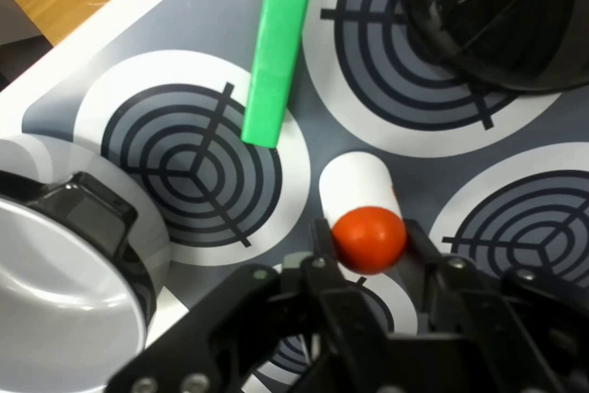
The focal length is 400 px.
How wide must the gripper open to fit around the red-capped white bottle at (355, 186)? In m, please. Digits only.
0.030
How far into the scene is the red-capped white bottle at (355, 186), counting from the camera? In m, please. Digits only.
0.168
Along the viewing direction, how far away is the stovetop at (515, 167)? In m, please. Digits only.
0.187
